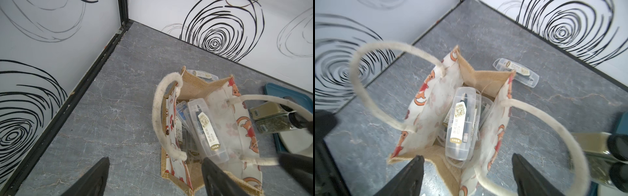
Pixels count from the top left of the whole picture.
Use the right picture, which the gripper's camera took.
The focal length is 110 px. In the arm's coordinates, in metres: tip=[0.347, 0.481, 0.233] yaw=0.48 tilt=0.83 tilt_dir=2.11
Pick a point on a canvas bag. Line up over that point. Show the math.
Canvas bag: pixel (433, 95)
Where the gripper would land: (472, 150)
Offset right in the picture ≈ -0.082 m
Offset up in the picture ≈ 0.100 m
Picture right, in the arm's axes = (cos(yaw), sin(yaw)) = (cos(0.48), sin(0.48)) = (0.887, 0.462)
Picture up, in the arm's axes = (-sin(yaw), cos(yaw)) = (-0.462, 0.887)
Move = offset right × picture right + offset up × picture up = -0.082 × (0.887, 0.462) + 0.100 × (-0.462, 0.887) = (-0.119, 0.051) m
Target = tip + move = (0.347, 0.481) + (-0.119, 0.051) = (0.228, 0.532) m
Length of the move = √((-0.119)² + 0.051²) = 0.129 m
Lined up before the move (within 0.02 m)? 0.129 ≥ 0.02, so no
